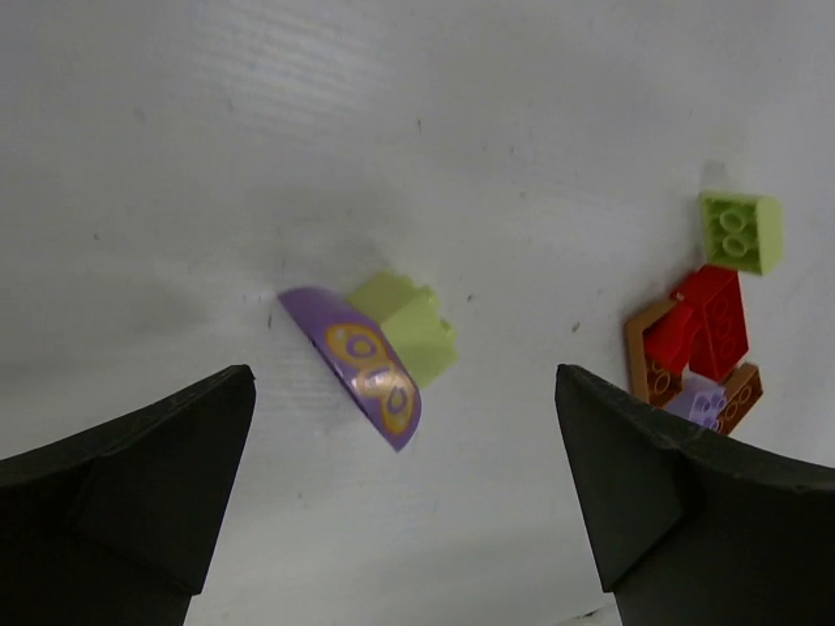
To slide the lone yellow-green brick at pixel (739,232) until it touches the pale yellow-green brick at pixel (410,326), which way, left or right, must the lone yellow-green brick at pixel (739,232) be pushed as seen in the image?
left
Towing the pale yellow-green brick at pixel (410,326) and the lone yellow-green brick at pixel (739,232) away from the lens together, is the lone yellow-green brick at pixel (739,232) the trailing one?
no
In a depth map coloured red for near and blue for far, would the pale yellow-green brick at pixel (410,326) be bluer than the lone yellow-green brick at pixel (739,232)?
no
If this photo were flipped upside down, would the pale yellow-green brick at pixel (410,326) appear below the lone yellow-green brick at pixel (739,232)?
no
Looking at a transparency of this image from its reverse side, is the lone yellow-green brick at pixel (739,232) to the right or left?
left
